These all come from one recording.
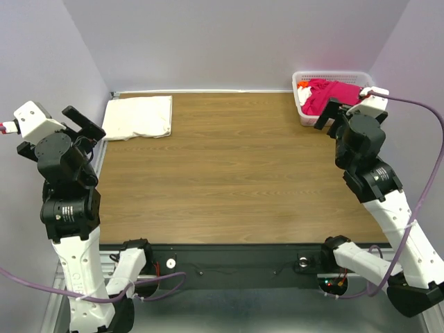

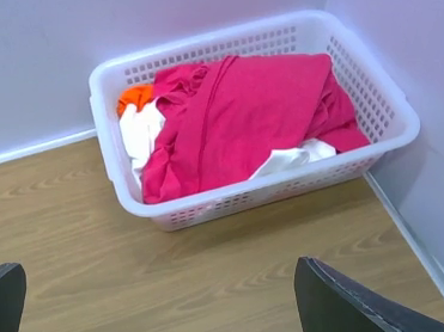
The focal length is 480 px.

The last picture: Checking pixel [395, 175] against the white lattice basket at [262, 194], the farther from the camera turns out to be pixel [395, 175].
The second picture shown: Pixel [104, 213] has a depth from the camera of 23.9 inches.
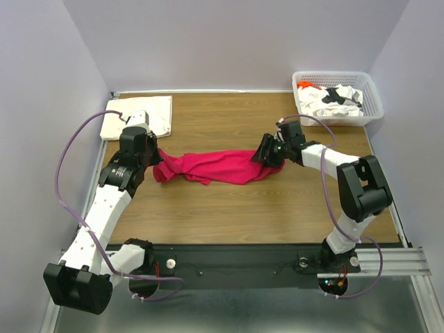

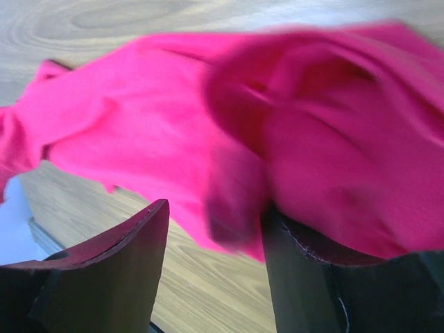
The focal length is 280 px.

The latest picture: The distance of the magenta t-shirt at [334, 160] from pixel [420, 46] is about 2.2 inches.
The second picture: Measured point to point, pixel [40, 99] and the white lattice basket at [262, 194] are 13.3 inches apart.
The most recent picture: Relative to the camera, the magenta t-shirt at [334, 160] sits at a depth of 5.2 inches.
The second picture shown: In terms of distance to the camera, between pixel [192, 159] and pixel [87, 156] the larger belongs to pixel [87, 156].
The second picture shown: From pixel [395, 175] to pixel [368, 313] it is 22.8 inches.
